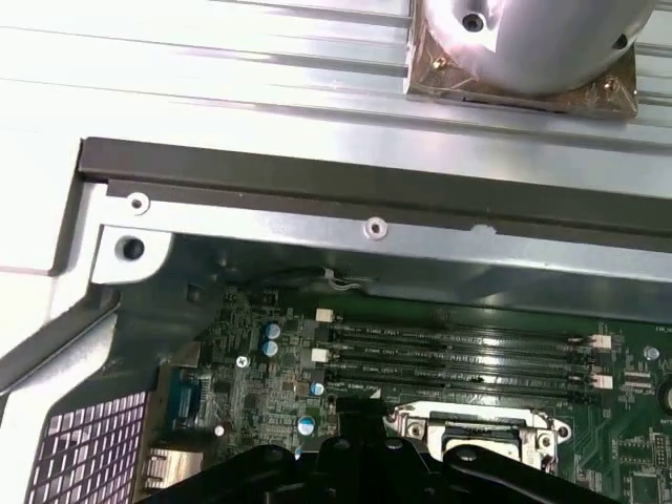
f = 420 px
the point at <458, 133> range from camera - 0.282 m.
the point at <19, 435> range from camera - 0.088 m.
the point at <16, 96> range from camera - 0.264 m.
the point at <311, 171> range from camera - 0.089 m.
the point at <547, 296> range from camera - 0.194 m.
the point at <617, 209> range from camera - 0.092 m.
